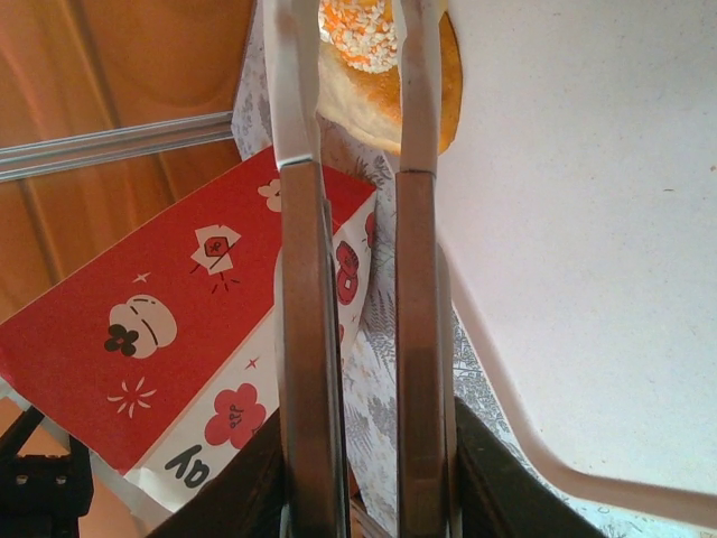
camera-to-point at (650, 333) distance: 0.186m
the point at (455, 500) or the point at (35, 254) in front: The point at (455, 500)
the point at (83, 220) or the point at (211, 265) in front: The point at (211, 265)
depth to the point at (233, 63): 0.647m
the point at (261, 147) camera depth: 0.625m
